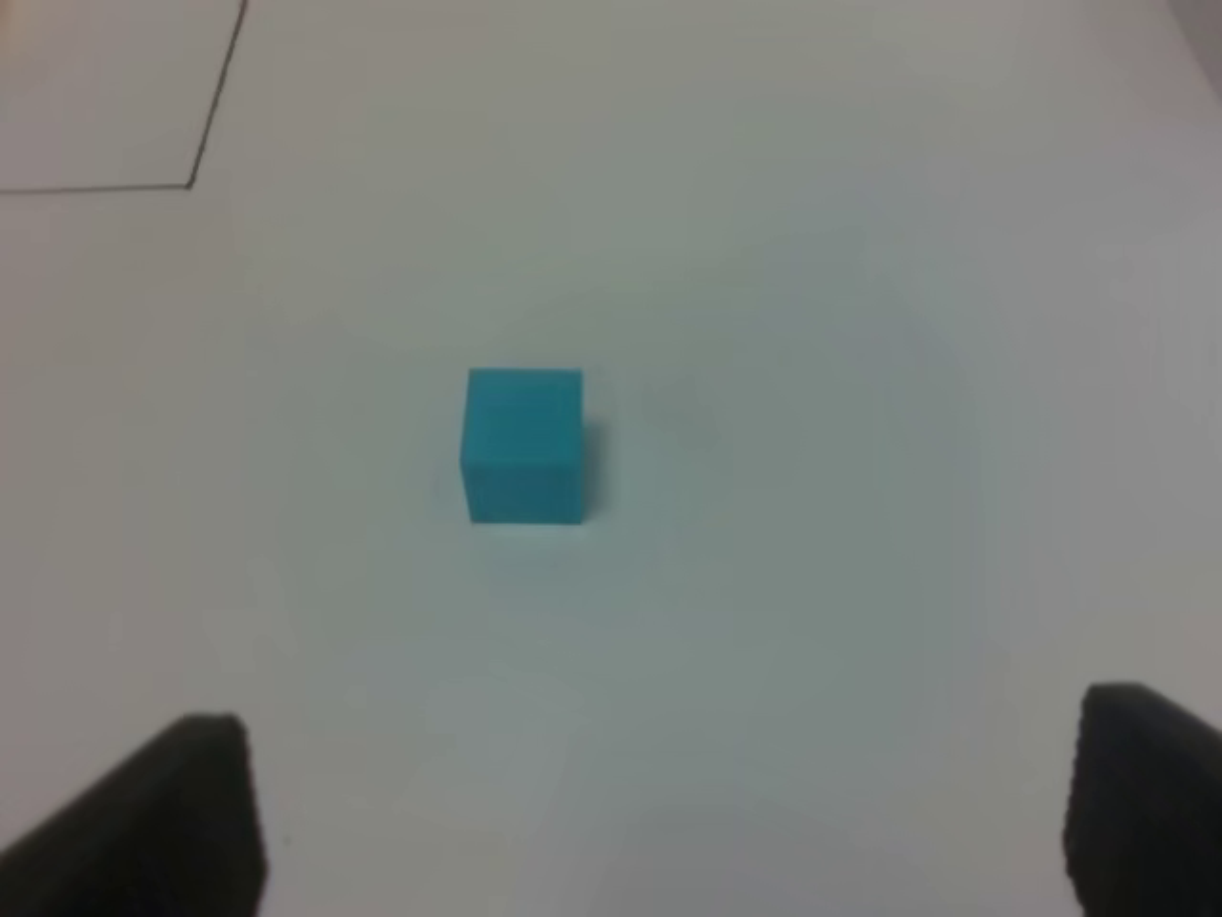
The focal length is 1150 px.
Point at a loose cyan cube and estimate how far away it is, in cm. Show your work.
Position in the image: (526, 446)
Endpoints: (522, 369), (522, 524)
Size in pixels = 524 − 369 = 155 px
Real size ≈ 5.2 cm
Distance from the camera = focal length × real size / size in pixels = 1150 × 5.2 / 155 = 38.6 cm
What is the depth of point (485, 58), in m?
0.571
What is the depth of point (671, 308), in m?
0.455
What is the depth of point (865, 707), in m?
0.343
